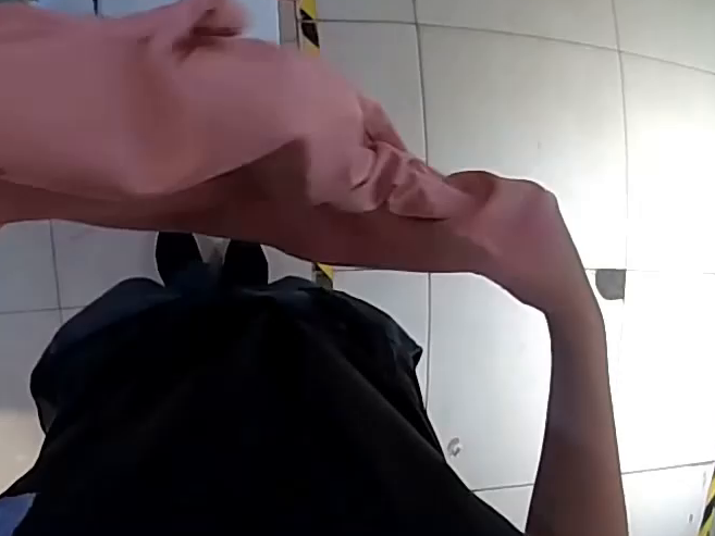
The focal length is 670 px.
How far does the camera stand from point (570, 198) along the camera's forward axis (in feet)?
5.239

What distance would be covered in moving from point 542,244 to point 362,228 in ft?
0.479

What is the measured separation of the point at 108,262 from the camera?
1.343 metres

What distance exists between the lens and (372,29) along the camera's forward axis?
151.3cm

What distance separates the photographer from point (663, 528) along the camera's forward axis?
2.264 metres

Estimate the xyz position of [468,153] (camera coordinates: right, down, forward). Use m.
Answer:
(0.276, -0.281, 1.605)

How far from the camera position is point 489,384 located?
5.281ft

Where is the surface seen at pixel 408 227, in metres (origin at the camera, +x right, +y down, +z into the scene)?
(0.041, -0.032, 0.535)

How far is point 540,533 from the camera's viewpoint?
0.489m

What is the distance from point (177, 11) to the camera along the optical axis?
0.356 m

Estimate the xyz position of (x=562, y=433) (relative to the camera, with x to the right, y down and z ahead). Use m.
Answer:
(0.165, 0.118, 0.498)

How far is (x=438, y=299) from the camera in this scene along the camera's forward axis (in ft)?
4.982

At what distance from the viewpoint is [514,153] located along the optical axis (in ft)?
5.247
